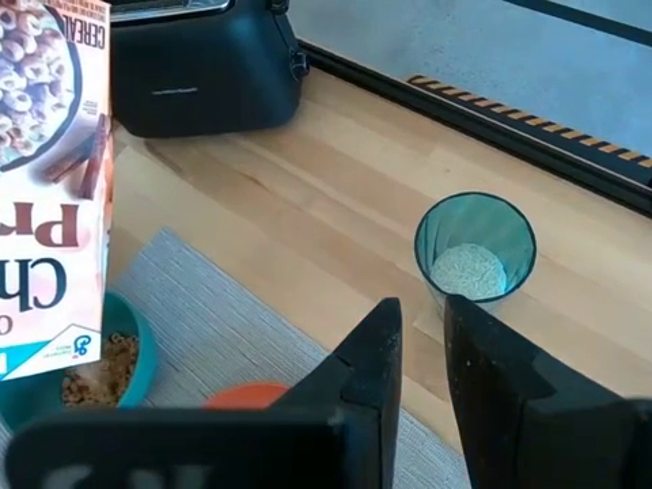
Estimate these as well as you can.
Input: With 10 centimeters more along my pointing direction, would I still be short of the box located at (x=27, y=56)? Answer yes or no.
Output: Yes
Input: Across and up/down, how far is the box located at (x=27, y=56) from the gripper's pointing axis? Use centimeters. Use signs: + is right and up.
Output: [-26.8, 7.3]
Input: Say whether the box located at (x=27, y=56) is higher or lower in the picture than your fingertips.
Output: Higher
